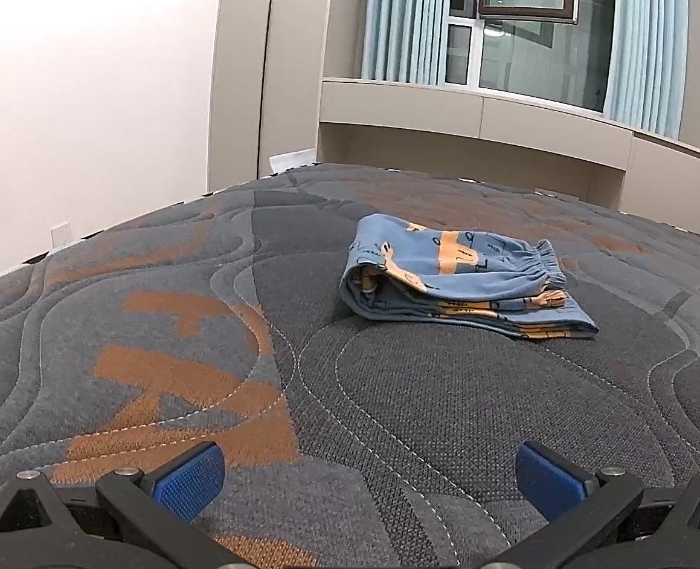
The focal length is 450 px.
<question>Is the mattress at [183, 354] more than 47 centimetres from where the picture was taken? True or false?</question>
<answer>False.</answer>
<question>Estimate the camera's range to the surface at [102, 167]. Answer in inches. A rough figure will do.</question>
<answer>It's 56 inches away.</answer>
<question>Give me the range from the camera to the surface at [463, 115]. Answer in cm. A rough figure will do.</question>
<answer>I'd say 177 centimetres.</answer>
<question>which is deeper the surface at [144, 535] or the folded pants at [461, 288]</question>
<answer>The folded pants at [461, 288].</answer>
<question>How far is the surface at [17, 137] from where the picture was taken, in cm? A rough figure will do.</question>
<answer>Its depth is about 105 centimetres.</answer>
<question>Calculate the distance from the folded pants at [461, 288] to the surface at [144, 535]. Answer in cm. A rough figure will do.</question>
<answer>32 centimetres</answer>
